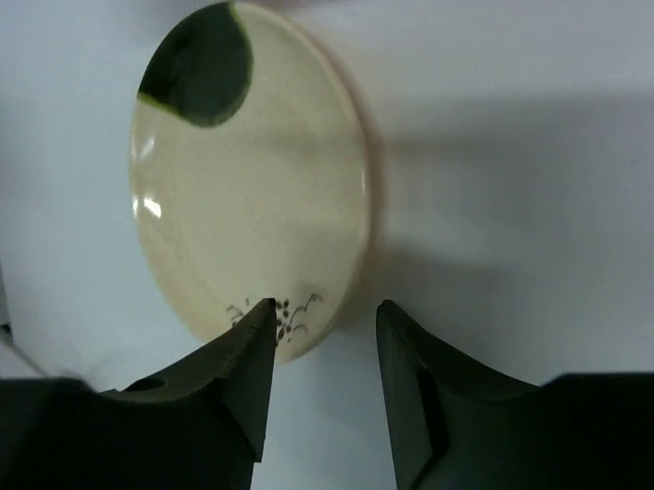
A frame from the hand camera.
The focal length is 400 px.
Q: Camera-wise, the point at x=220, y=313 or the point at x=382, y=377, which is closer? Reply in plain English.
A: It looks like the point at x=382, y=377 is nearer.
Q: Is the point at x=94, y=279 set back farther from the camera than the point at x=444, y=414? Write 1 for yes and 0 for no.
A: 1
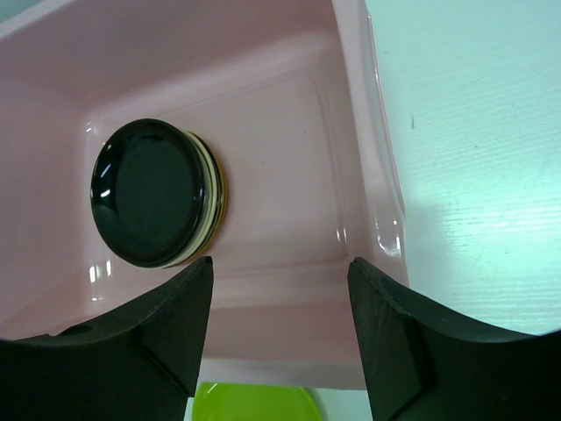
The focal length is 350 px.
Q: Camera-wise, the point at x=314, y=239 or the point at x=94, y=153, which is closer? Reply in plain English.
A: It looks like the point at x=314, y=239 is nearer.
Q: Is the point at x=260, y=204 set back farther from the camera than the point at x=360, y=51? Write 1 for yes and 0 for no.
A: 1
